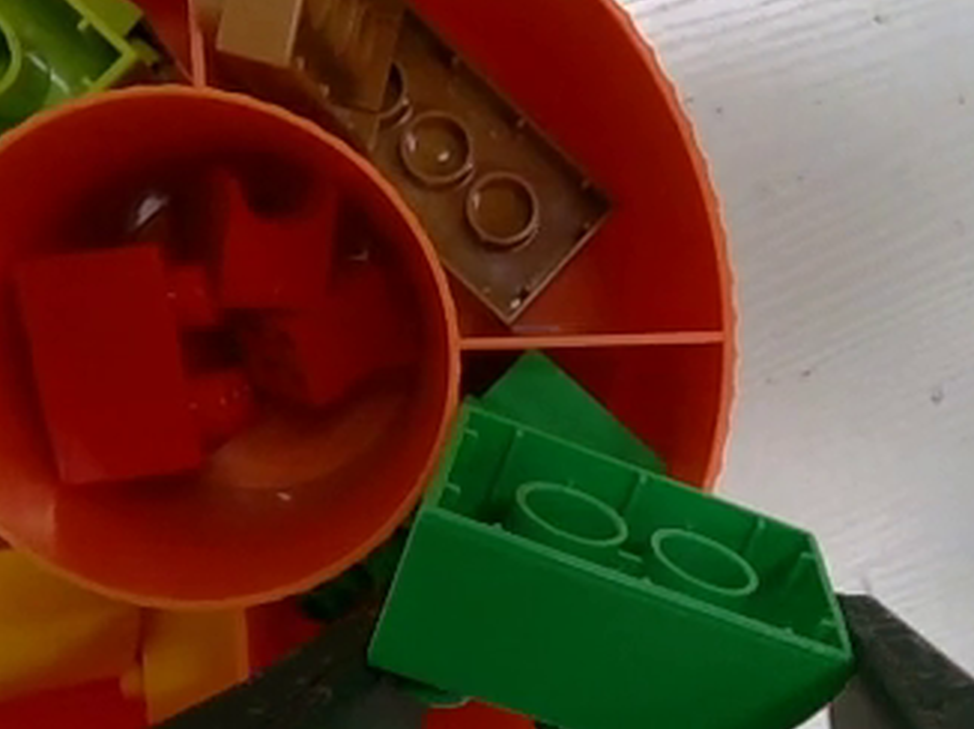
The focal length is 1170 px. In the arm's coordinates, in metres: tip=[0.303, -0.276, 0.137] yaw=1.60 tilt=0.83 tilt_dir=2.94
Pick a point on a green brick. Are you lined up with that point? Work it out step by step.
Green brick: at (610, 599)
Where the gripper would land if it went straight down: (617, 619)
Gap right in the image ≈ -0.007 m
Gap up in the image ≈ 0.008 m
Image right, in the arm's axes = (cos(yaw), sin(yaw)) = (cos(1.60), sin(1.60)) = (-0.029, 1.000)
Image up, in the arm's axes = (-sin(yaw), cos(yaw)) = (-1.000, -0.029)
Move = gap right * image right + gap up * image up = -0.007 * (-0.029, 1.000) + 0.008 * (-1.000, -0.029) = (-0.008, -0.007) m
New position = tip + move = (0.303, -0.276) + (-0.008, -0.007) = (0.295, -0.283) m
Distance to move = sqrt((-0.008)^2 + (-0.007)^2) = 0.011 m
Lined up (within 0.02 m)? 0.011 < 0.02, so yes
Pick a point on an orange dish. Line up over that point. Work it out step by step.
Orange dish: at (631, 115)
Where the gripper would land if it went straight down: (617, 619)
Gap right in the image ≈ 0.011 m
Gap up in the image ≈ 0.071 m
Image right, in the arm's axes = (cos(yaw), sin(yaw)) = (cos(1.60), sin(1.60)) = (-0.029, 1.000)
Image up, in the arm's axes = (-sin(yaw), cos(yaw)) = (-1.000, -0.029)
Move = gap right * image right + gap up * image up = 0.011 * (-0.029, 1.000) + 0.071 * (-1.000, -0.029) = (-0.071, 0.009) m
New position = tip + move = (0.303, -0.276) + (-0.071, 0.009) = (0.232, -0.267) m
Distance to move = sqrt((-0.071)^2 + 0.009^2) = 0.072 m
Lined up already (within 0.02 m)? 0.072 >= 0.02, so no
